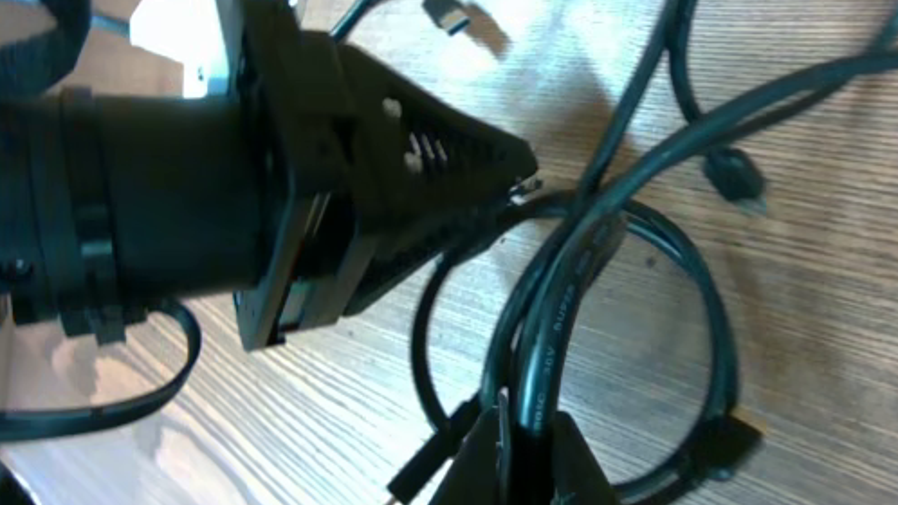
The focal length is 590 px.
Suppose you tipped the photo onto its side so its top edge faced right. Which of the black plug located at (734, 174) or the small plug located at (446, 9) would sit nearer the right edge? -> The small plug
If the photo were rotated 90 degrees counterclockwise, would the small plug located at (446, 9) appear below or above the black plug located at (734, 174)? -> Below
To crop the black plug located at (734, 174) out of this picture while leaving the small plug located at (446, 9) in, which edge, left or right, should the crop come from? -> Right
